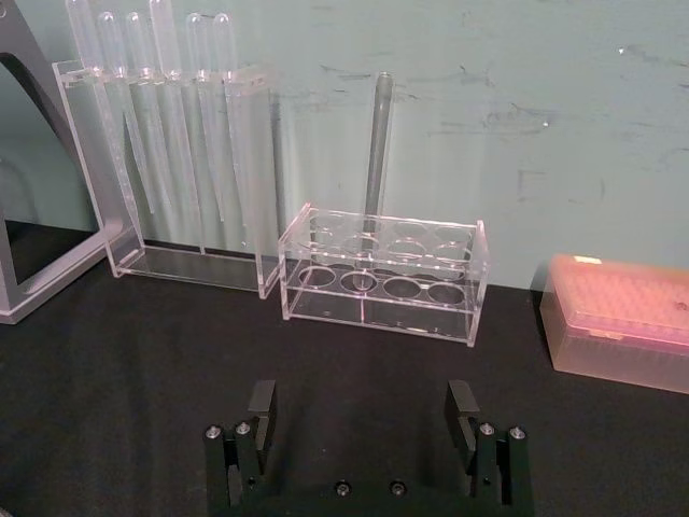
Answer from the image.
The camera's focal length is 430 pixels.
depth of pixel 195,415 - 27 centimeters
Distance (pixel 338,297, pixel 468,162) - 16 centimeters
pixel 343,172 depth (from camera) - 38 centimeters
